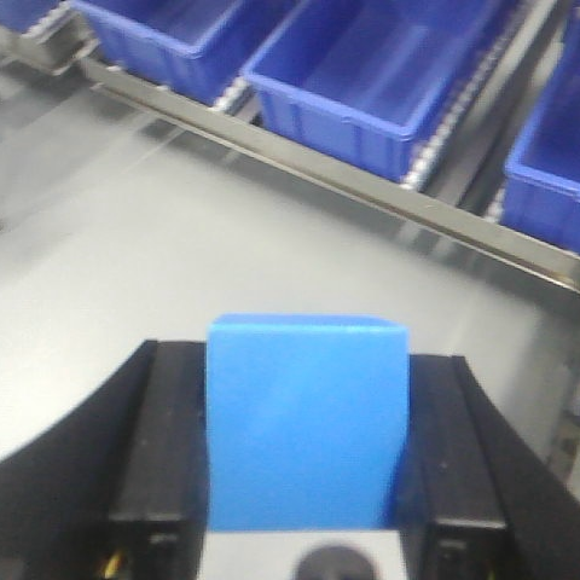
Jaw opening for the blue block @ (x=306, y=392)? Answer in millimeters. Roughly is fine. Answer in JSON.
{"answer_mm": 37}

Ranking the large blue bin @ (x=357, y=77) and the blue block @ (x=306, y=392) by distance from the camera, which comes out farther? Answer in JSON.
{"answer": "large blue bin"}

